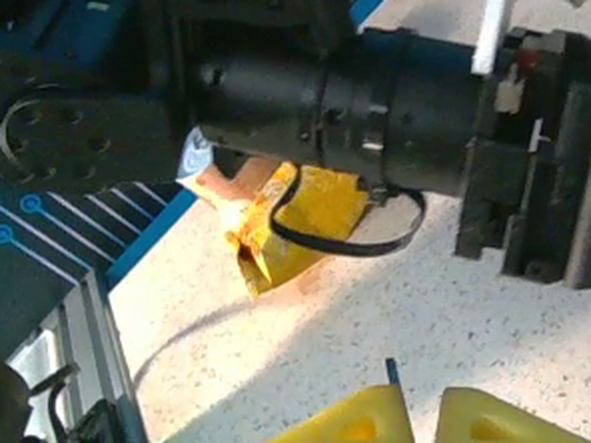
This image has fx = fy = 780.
**Question:** Depth to the surface at (x=42, y=126), please. Use millimetres.
**Answer:** Close to 261 mm.

**Question:** Nearer to camera: the surface at (x=138, y=418), or the surface at (x=26, y=24)?
**Answer:** Pretty sure it's the surface at (x=26, y=24).

**Question:** Is it the case that the surface at (x=466, y=410) is closer to the camera than the surface at (x=228, y=408)?
**Answer:** Yes

